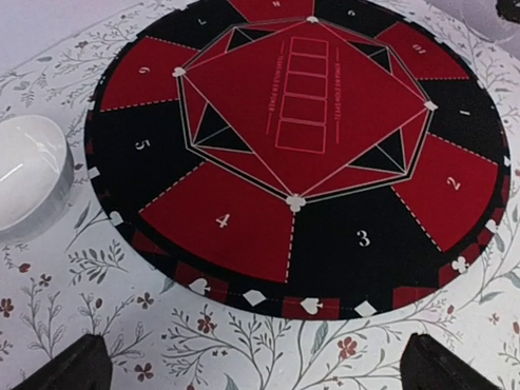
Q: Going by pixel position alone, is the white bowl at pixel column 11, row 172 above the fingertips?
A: Yes.
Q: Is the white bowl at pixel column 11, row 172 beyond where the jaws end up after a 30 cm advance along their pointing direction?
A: No.
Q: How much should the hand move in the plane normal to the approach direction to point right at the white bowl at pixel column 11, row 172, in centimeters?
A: 22.3 to the left / 2.8 down
